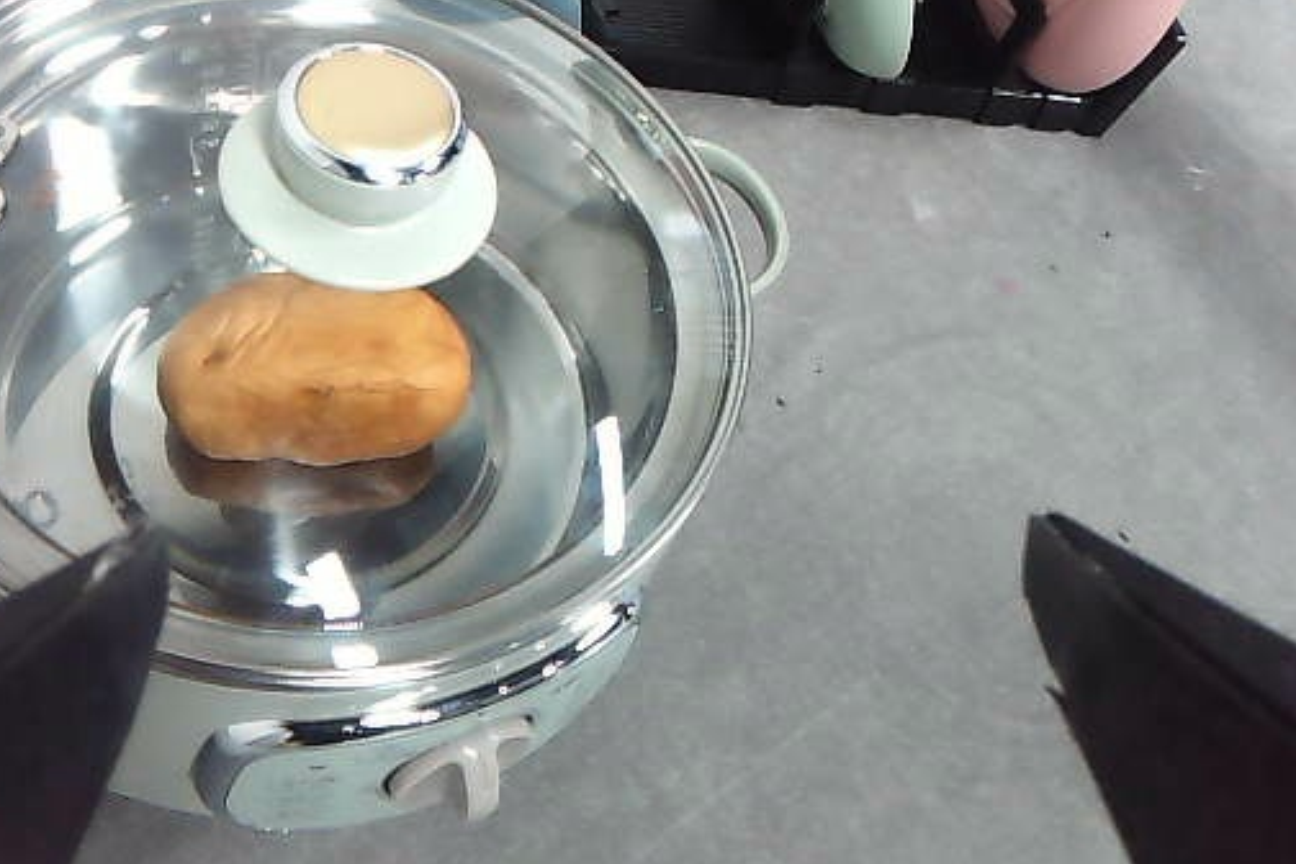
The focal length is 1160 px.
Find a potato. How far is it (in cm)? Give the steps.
Pixel: (286, 369)
Endpoints: (161, 361), (469, 378)
Apparent size = √((469 - 161)² + (378 - 361)²) = 308 px
Real size ≈ 9.2 cm
Distance = focal length × real size / apparent size = 1160 × 9.2 / 308 = 34.6 cm
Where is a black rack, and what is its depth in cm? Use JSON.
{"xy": [698, 9], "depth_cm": 65.3}
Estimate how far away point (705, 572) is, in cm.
45.6
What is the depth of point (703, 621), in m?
0.444
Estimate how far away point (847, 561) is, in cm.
47.6
